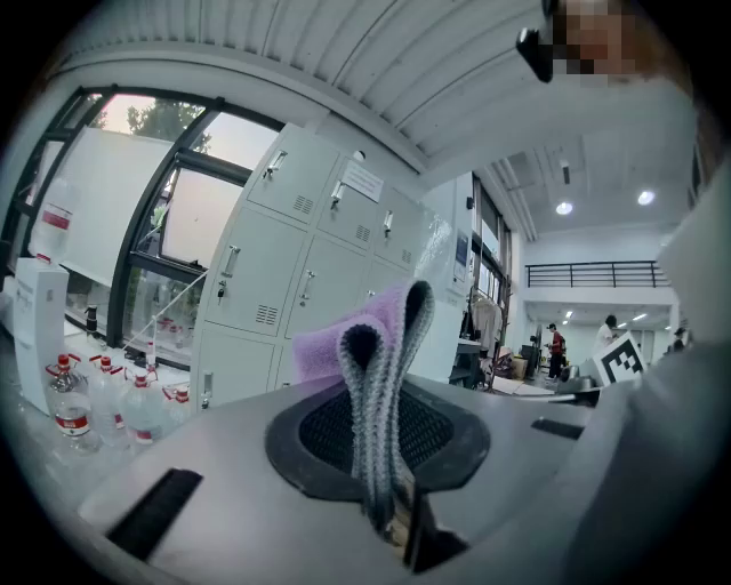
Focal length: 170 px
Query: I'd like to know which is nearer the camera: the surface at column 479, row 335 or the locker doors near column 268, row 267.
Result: The locker doors near column 268, row 267.
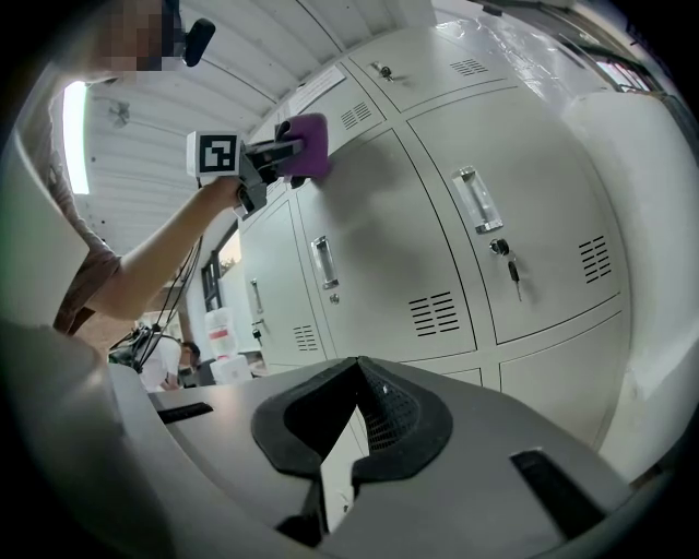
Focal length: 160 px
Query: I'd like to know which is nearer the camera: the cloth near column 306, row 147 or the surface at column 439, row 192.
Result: The surface at column 439, row 192.
